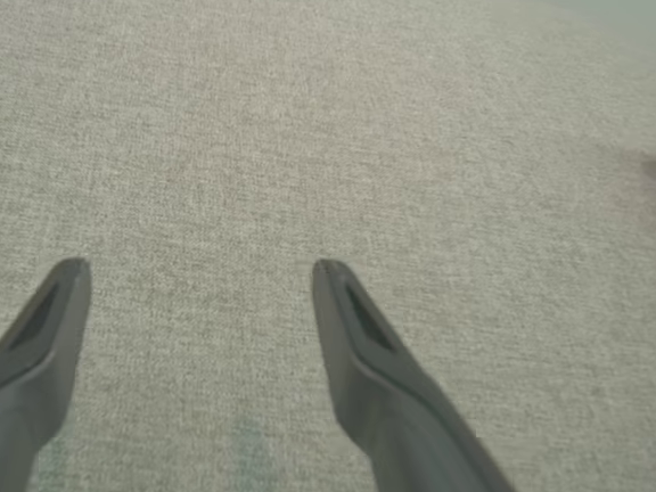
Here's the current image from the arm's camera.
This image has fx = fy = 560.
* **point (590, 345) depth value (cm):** 19.6
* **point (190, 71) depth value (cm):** 21.4
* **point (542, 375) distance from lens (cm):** 18.1
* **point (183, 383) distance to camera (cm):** 13.6
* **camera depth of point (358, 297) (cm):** 9.6
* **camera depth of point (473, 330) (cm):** 18.1
